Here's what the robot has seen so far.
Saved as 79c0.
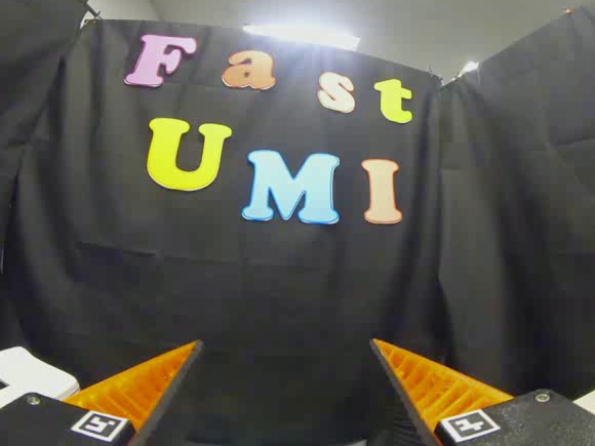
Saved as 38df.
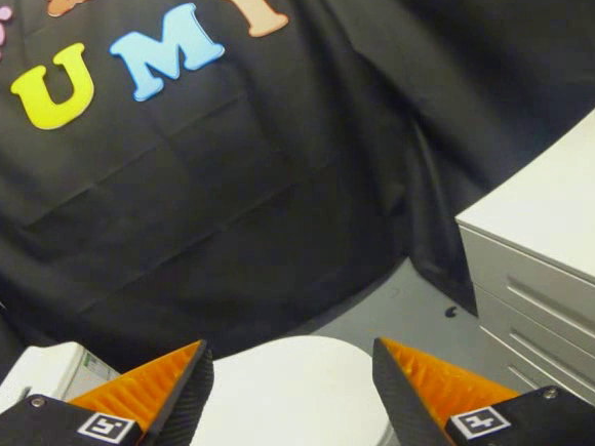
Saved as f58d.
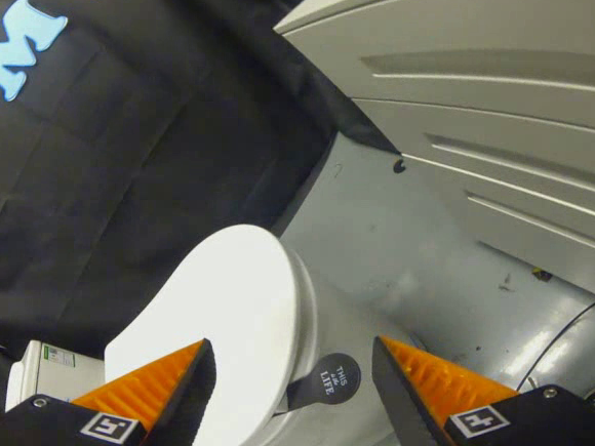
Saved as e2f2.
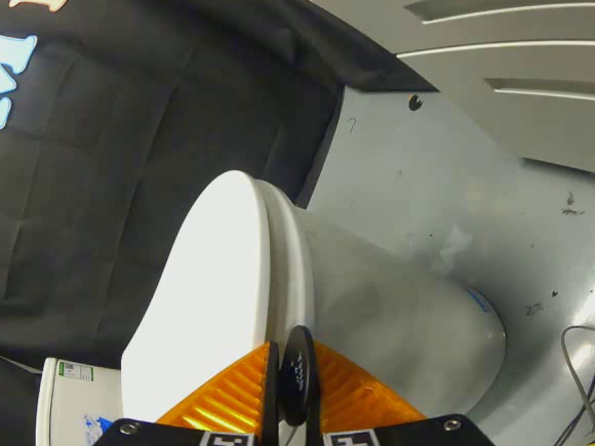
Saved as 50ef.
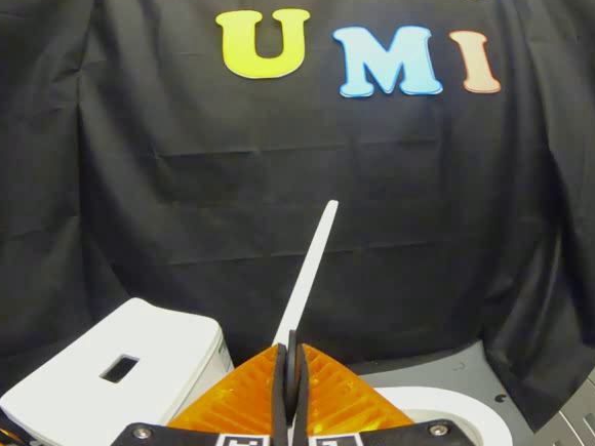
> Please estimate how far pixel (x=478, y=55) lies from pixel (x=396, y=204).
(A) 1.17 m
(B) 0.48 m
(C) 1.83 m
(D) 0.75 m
D
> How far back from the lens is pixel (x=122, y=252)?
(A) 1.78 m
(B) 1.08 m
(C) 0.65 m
B
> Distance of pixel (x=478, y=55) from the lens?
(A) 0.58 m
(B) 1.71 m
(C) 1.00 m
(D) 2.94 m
C
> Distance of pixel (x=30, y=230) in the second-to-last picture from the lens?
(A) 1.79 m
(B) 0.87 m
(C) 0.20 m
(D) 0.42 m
B
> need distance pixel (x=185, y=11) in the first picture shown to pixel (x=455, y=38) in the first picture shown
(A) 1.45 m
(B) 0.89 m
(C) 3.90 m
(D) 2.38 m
D
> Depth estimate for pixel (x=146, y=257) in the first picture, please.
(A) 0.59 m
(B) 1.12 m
B
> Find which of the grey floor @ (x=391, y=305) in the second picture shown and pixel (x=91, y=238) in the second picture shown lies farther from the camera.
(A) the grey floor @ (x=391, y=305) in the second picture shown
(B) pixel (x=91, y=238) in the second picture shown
A
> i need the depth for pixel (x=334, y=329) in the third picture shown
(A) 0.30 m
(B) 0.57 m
A
